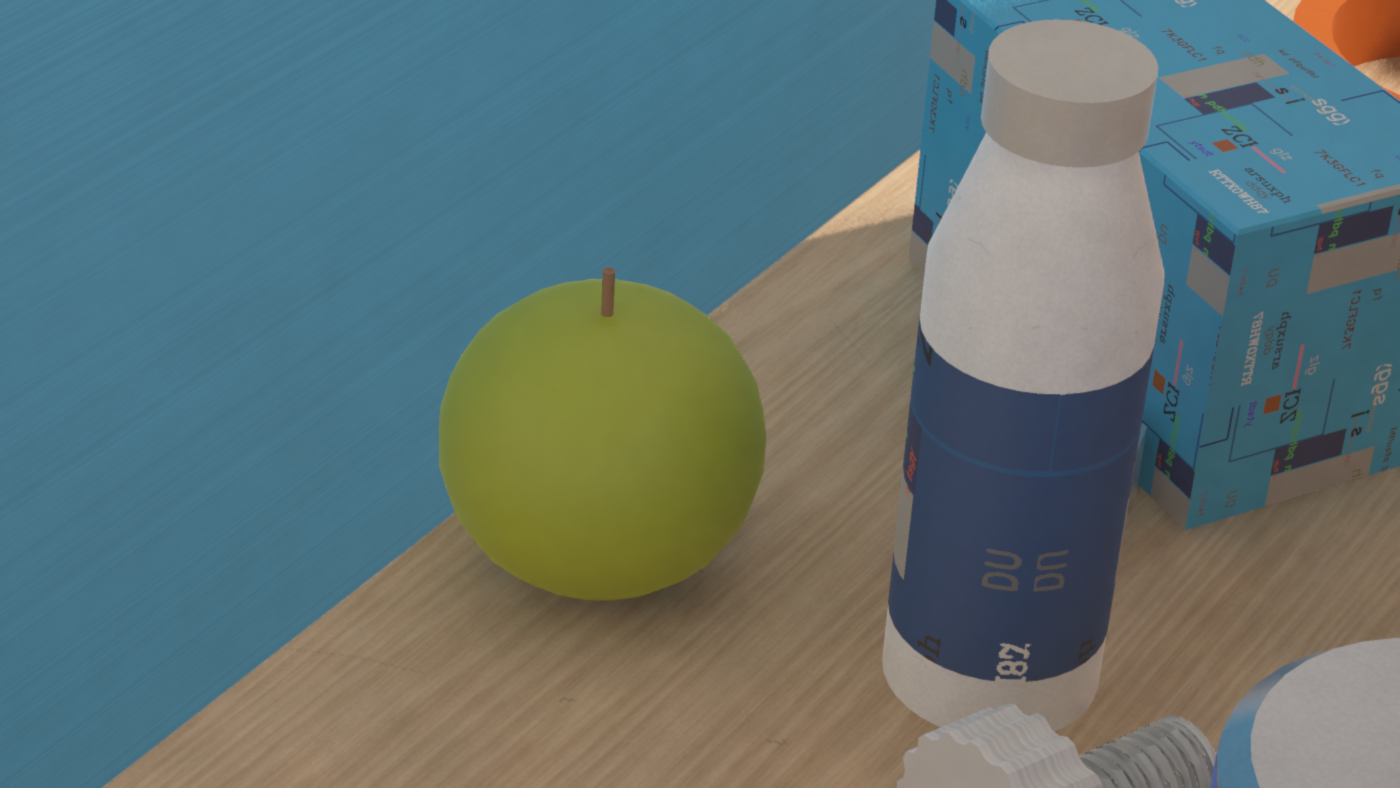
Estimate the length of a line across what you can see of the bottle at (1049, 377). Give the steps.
Real size ≈ 4.3 cm
Opposite edges: (914, 362), (1146, 389)
Apparent size = √((1146 − 914)² + (389 − 362)²) = 234 px
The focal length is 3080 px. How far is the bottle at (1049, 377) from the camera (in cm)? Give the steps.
Distance from the camera = focal length × real size / apparent size = 3080 × 4.3 / 234 = 56.6 cm
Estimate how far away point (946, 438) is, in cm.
57.3
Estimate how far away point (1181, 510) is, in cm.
66.3
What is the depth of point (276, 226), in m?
1.140
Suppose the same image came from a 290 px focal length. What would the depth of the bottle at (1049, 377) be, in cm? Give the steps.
Distance from the camera = focal length × real size / apparent size = 290 × 4.3 / 234 = 5.3 cm
